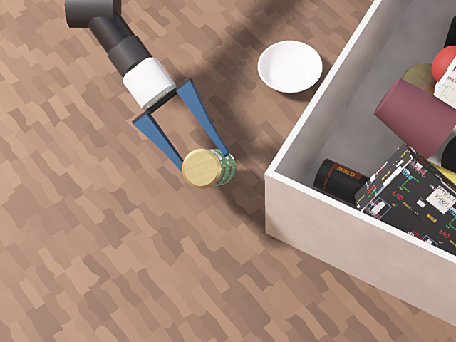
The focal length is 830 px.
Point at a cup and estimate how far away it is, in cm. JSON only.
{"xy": [417, 117], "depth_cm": 114.5}
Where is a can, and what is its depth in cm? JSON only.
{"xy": [208, 168], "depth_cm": 110.1}
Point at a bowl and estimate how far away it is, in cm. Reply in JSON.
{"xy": [290, 66], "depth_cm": 135.7}
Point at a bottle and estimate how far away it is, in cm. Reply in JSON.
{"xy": [339, 181], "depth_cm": 119.6}
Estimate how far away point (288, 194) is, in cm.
107.6
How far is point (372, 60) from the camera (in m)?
1.330
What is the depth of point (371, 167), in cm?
125.6
